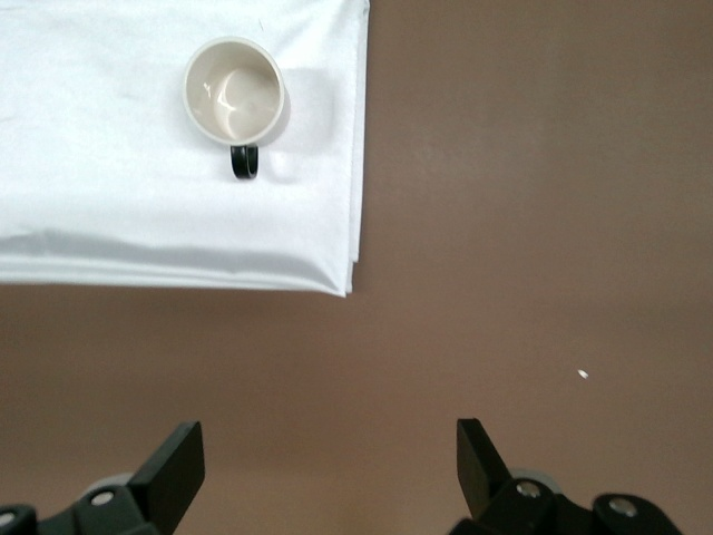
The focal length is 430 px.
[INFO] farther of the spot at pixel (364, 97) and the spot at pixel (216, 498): spot at pixel (216, 498)
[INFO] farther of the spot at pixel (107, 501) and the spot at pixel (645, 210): spot at pixel (645, 210)
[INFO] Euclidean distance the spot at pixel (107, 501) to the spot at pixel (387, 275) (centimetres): 43.4
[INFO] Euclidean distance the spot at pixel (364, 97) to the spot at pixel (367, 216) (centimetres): 13.3
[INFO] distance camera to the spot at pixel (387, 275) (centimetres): 52.3
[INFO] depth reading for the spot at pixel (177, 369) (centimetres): 53.4
